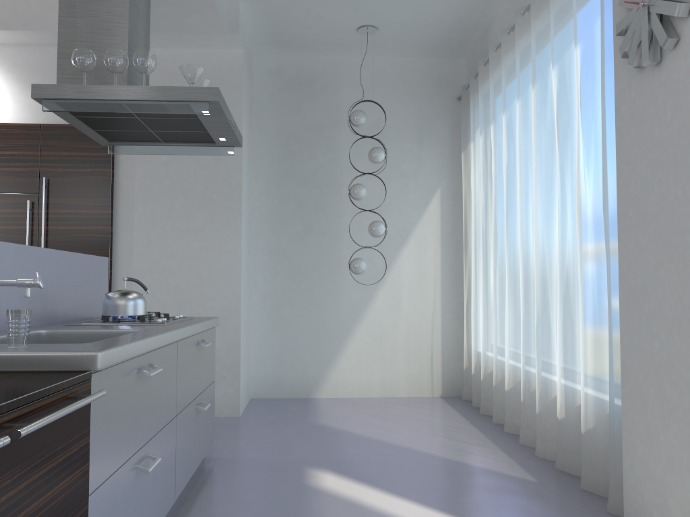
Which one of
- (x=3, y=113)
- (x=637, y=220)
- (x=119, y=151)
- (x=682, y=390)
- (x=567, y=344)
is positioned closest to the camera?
(x=682, y=390)

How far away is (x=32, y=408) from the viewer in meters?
1.39

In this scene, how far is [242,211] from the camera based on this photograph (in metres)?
5.26

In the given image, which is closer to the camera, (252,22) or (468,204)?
(252,22)

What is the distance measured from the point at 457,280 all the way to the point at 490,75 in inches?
82.5

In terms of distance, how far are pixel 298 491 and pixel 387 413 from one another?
2.11 m

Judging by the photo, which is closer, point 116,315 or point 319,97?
point 116,315

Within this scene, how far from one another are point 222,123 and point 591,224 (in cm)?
210

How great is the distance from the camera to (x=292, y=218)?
6.08 m

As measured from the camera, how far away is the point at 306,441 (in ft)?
14.0

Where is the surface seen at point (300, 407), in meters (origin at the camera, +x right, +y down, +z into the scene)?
(-0.41, 1.38, 5.51)

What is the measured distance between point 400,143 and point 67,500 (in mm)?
5112

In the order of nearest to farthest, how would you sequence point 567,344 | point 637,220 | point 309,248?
point 637,220 < point 567,344 < point 309,248

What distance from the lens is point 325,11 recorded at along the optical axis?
518 cm

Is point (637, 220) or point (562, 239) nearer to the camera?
point (637, 220)

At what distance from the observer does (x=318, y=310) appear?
6.04m

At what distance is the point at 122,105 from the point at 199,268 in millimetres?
2354

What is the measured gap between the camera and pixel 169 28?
4.84 meters

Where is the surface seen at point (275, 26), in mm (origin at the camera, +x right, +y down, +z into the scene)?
(-634, -2129, 5481)

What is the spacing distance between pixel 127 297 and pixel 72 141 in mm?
2611

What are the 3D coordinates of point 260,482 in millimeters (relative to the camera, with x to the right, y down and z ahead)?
(-479, 1269, 3383)

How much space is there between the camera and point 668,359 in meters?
2.39

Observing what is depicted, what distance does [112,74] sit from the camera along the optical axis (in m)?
3.23
